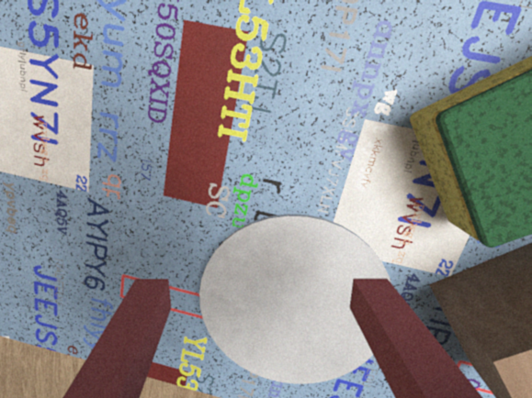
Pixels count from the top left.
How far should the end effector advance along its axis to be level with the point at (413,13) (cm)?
Something like 5.5 cm.
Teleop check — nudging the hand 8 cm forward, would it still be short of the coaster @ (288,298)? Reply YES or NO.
NO
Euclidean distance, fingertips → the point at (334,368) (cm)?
I'd put it at 10.3 cm.
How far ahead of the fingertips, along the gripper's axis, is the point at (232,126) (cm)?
6.2 cm more.
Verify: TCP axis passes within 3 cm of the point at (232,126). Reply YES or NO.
NO
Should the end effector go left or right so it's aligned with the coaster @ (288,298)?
Right for the coaster @ (288,298).
